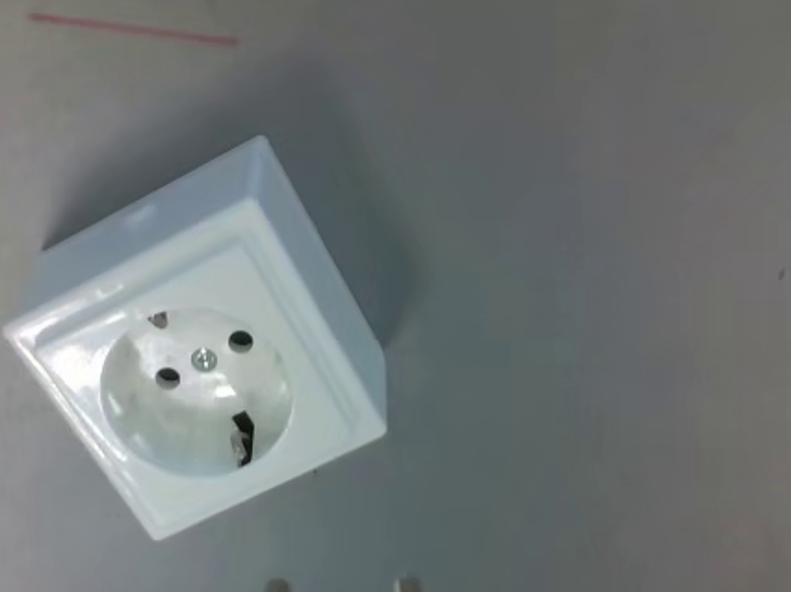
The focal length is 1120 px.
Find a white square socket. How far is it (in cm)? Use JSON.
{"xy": [199, 340], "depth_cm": 24.7}
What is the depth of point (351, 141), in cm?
26.3
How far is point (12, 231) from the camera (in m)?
0.272
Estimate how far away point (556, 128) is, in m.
0.262
